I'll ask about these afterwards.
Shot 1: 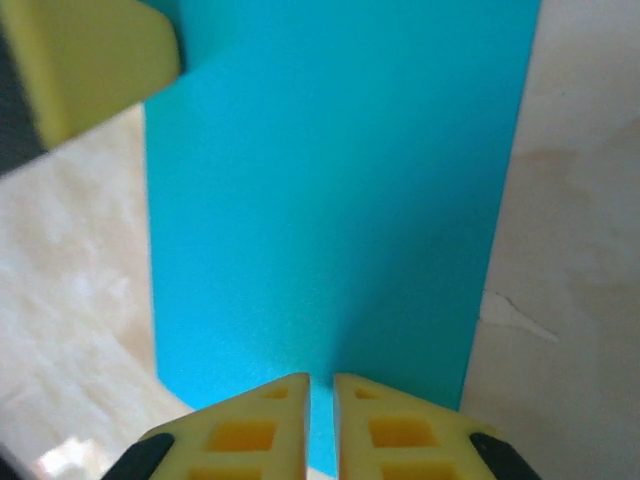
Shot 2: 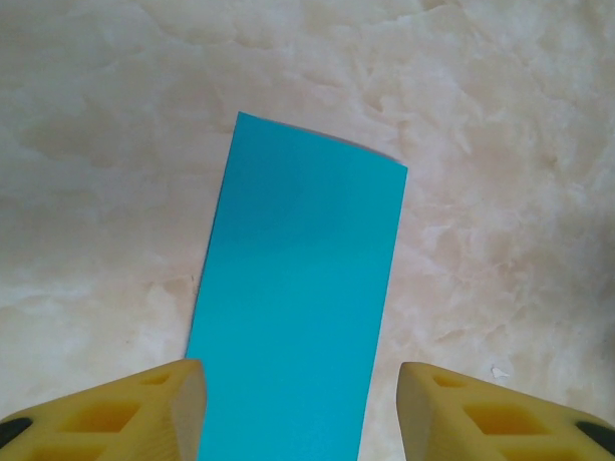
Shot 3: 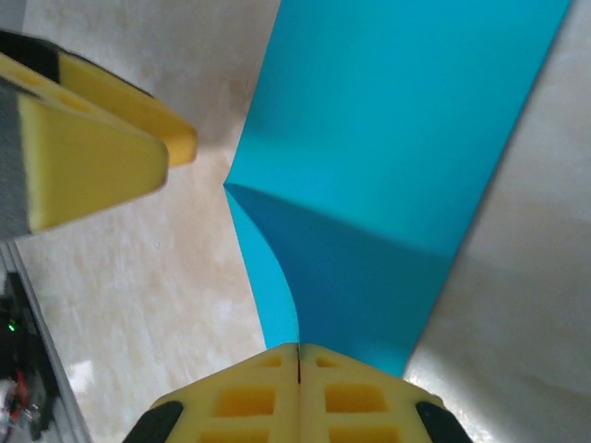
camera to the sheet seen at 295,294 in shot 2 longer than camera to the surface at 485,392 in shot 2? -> Yes
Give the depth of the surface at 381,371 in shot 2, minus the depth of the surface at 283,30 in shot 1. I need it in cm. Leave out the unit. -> 13.3
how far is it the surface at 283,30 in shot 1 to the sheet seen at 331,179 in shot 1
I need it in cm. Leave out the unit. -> 3.3
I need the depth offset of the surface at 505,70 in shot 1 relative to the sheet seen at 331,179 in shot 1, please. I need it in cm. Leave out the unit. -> -2.3
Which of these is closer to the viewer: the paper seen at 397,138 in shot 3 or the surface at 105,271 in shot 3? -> paper seen at 397,138 in shot 3
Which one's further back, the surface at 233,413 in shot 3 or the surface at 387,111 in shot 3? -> surface at 387,111 in shot 3
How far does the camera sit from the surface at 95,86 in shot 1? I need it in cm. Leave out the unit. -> 7.9
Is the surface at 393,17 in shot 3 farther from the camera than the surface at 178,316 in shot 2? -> No
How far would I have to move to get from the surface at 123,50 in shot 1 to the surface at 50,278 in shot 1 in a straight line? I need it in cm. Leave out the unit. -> 13.8
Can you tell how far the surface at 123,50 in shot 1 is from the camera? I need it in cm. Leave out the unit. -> 8.3
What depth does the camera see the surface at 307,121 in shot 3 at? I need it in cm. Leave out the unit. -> 13.5
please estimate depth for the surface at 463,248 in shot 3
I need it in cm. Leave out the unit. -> 10.0
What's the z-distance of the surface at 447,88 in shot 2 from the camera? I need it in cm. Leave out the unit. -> 24.6
